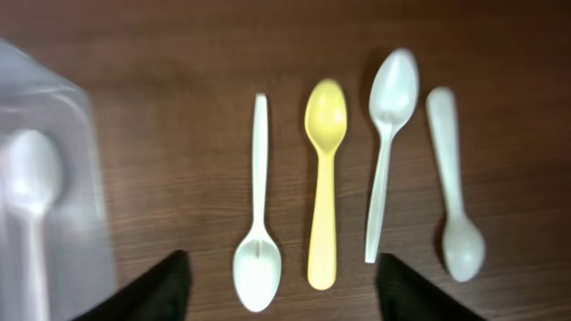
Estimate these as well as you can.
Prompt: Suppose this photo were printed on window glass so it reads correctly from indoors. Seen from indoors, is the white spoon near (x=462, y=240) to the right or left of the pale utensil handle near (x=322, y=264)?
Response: right

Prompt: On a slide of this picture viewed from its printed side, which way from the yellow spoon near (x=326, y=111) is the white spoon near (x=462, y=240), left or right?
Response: right

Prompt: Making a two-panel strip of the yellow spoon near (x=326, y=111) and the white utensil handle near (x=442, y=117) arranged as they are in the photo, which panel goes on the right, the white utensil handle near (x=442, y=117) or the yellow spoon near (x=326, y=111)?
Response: the white utensil handle

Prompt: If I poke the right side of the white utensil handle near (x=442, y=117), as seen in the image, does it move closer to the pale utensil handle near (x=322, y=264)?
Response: yes

